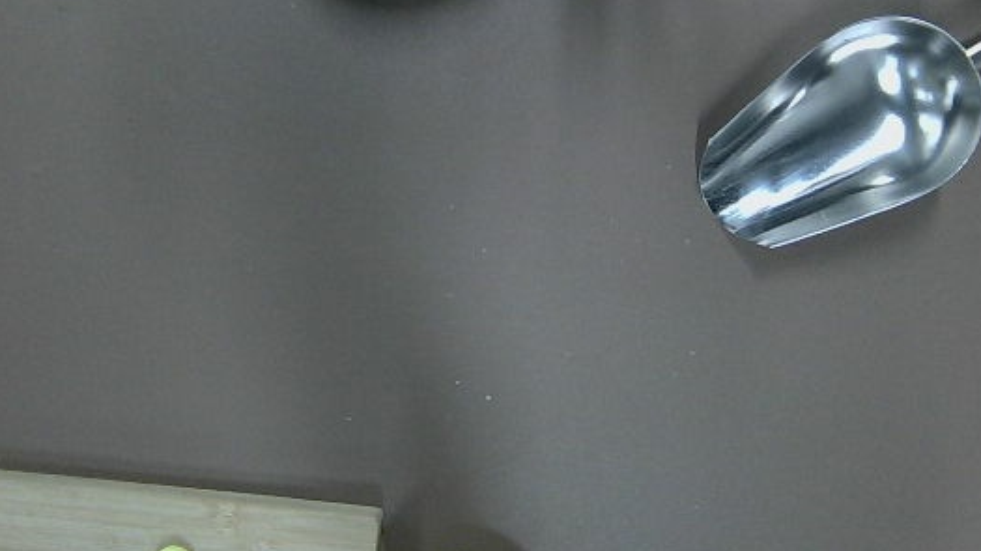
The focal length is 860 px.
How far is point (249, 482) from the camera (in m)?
0.486
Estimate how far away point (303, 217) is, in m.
0.490
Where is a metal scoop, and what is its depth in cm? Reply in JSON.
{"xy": [871, 118], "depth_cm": 46.9}
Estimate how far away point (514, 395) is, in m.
0.487
